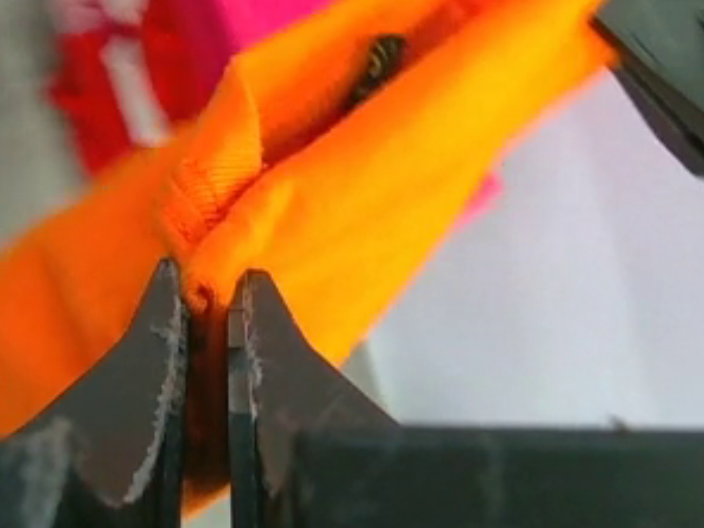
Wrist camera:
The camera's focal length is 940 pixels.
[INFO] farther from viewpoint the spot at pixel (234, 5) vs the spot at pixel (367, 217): the spot at pixel (234, 5)
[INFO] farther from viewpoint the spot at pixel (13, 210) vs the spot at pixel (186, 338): the spot at pixel (13, 210)
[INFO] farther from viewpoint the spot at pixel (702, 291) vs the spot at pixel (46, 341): the spot at pixel (702, 291)
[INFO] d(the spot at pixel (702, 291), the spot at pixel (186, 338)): 24.6 in
